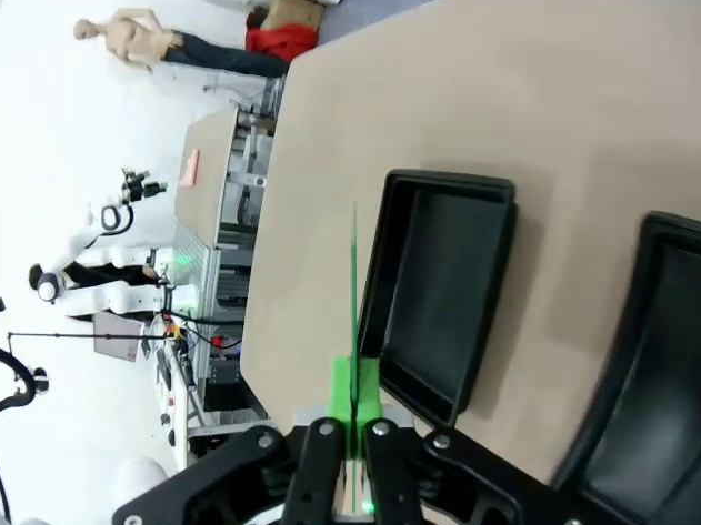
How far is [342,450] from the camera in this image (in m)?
0.10

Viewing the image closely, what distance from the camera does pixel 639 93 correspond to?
19.1 cm

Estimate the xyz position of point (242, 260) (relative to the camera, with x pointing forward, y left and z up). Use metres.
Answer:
(1.652, 0.460, 0.011)

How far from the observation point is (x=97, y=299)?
143.1cm

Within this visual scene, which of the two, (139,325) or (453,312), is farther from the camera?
(139,325)

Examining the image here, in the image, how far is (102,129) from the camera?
8.132 feet

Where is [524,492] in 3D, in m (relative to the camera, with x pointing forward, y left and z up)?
(0.075, -0.041, -0.053)

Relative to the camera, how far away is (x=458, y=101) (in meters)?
0.33

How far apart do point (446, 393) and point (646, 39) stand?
315 millimetres

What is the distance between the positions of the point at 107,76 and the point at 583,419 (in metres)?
3.33

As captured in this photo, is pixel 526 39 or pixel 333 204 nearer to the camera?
pixel 526 39

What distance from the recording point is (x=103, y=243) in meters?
2.41

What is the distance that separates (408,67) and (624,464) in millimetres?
406

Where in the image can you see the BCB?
[352, 286]

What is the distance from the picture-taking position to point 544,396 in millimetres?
239

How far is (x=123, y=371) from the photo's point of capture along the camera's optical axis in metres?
2.64

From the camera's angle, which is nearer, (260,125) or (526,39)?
(526,39)

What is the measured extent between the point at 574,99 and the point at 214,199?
4.878 feet
